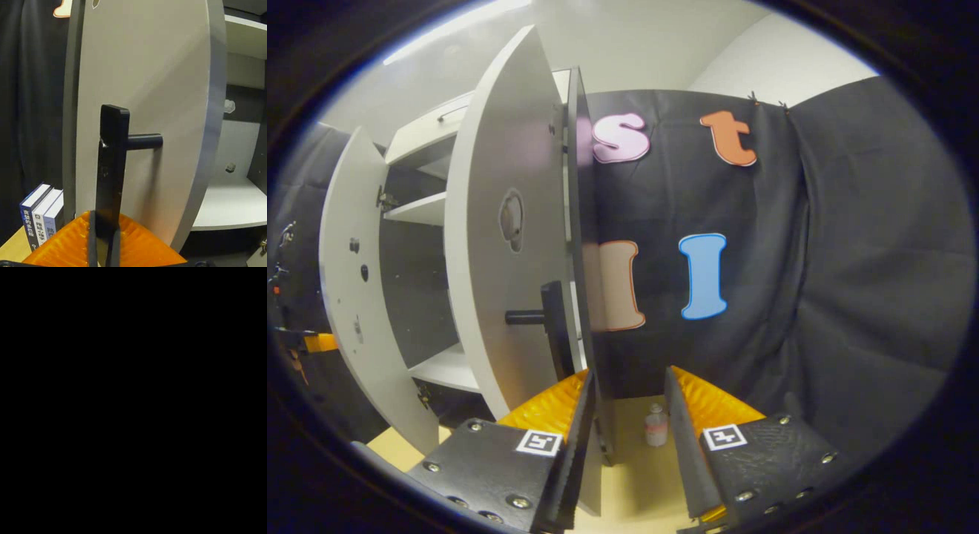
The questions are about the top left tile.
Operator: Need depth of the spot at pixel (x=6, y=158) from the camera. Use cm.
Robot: 28.8cm
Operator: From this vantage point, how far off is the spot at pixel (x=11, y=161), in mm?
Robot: 297mm
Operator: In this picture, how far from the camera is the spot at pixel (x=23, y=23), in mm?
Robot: 254mm
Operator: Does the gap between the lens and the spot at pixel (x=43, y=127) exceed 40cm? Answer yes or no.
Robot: No
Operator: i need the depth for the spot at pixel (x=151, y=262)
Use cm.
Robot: 7.3cm
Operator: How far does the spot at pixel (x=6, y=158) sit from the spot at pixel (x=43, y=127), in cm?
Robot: 9.3cm
